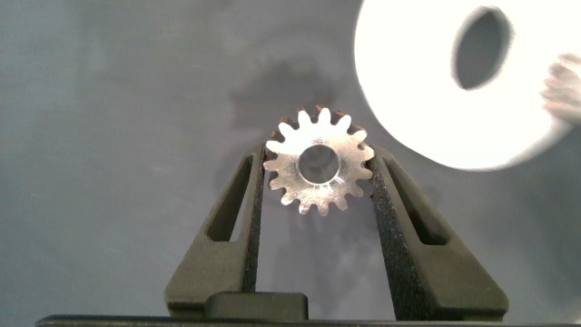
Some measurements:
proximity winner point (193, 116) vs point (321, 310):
point (193, 116)
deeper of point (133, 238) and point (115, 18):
point (133, 238)
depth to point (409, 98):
17.8 cm
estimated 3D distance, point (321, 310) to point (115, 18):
23.0 cm
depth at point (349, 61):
17.6 cm
